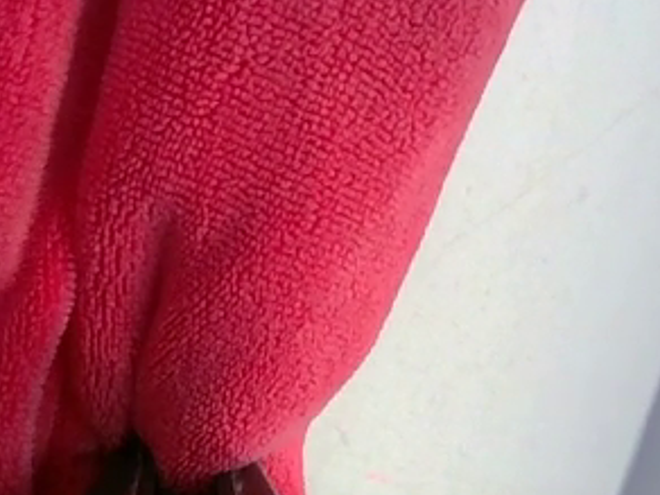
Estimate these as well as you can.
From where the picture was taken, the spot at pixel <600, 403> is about 46.8cm away.
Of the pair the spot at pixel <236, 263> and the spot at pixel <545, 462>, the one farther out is the spot at pixel <545, 462>.
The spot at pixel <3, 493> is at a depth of 11.9cm.
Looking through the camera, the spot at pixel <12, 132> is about 11.3cm away.
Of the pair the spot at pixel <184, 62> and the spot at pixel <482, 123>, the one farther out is the spot at pixel <482, 123>.
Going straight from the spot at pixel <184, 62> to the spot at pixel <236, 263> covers 2.8cm.
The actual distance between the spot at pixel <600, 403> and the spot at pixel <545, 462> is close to 7.0cm.
